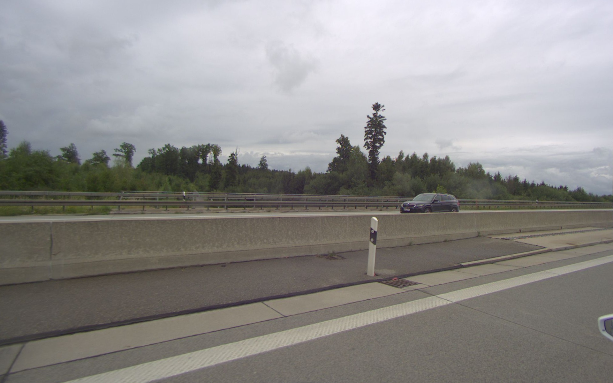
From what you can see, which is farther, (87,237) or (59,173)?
(59,173)

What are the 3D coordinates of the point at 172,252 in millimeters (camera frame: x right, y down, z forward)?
(-2562, 1059, 5894)

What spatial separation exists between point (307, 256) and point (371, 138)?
248ft

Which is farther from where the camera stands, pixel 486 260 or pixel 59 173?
pixel 59 173

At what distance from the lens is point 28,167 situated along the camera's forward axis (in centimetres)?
3409

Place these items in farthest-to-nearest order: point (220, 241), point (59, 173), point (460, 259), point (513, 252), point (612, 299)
point (59, 173) → point (513, 252) → point (460, 259) → point (220, 241) → point (612, 299)

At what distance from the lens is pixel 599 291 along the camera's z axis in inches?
201

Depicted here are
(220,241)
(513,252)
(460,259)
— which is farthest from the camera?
(513,252)

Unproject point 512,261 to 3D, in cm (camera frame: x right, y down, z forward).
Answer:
(481, 153, 741)

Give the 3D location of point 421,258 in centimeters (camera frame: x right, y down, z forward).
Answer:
(263, 145, 732)

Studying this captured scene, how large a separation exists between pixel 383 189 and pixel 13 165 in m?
57.2

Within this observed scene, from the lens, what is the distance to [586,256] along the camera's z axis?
809 cm

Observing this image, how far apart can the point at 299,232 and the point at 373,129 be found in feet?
242

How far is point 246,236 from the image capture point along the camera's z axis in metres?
6.77

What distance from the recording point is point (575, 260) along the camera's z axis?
24.9 feet

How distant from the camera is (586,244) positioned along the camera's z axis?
33.8ft

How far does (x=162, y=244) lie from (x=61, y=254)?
1.48m

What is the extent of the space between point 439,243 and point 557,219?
972 centimetres

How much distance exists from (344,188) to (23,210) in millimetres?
57273

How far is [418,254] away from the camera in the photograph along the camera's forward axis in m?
7.79

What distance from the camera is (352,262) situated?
6778mm

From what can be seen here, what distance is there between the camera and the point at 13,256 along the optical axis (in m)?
4.78

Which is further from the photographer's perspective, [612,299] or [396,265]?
[396,265]
